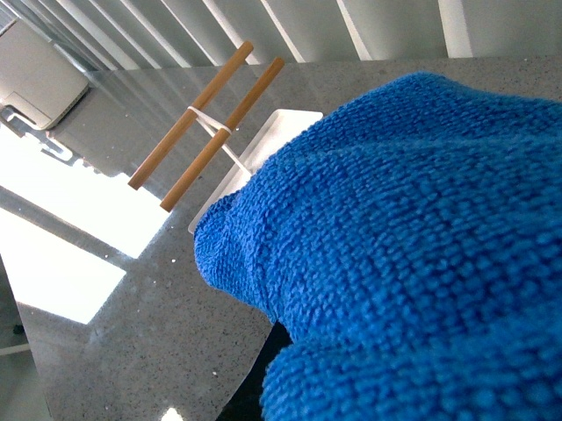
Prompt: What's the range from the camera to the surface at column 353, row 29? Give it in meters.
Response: 0.531 meters

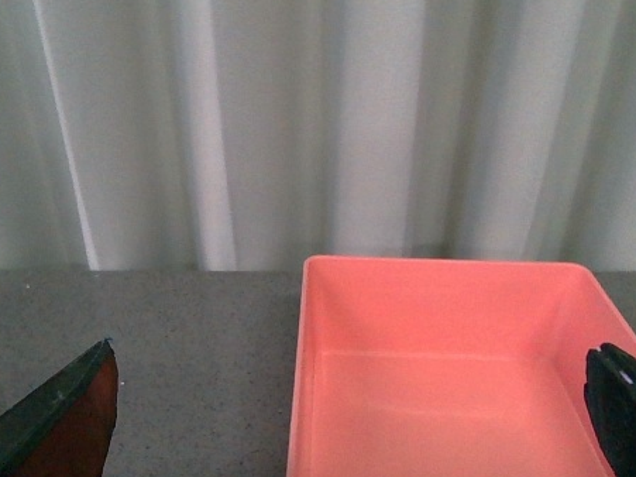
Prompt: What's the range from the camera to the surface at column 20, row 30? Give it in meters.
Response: 0.540 meters

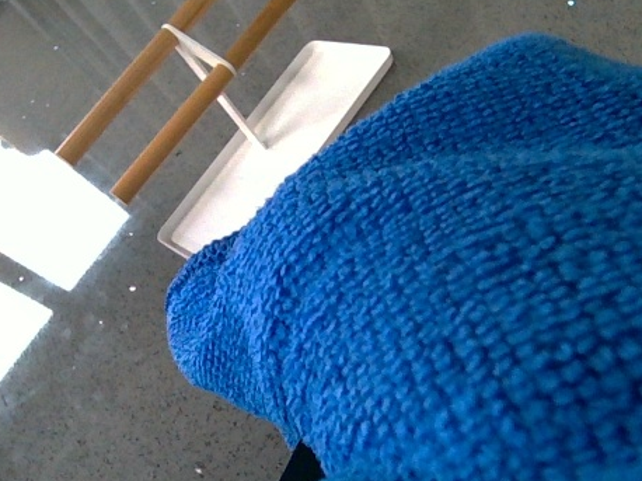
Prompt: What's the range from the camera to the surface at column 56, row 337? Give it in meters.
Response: 0.506 meters

